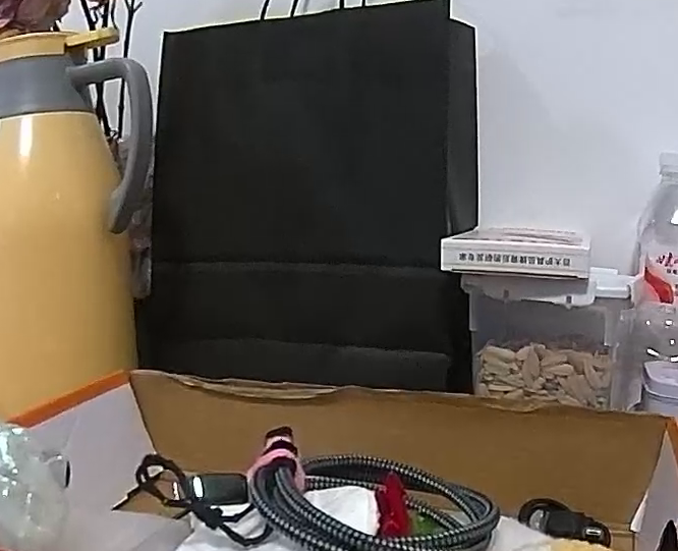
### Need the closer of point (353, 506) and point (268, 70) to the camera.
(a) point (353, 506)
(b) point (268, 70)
(a)

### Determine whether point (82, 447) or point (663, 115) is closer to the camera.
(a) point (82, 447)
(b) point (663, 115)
(a)

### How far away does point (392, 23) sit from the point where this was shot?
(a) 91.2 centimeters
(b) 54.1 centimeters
(b)

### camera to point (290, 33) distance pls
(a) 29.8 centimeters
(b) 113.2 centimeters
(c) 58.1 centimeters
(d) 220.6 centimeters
(c)

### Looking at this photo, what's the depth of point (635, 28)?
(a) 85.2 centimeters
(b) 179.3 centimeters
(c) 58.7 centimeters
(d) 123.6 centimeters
(c)

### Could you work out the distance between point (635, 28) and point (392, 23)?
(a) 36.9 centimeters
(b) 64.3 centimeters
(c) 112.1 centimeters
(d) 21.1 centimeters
(d)

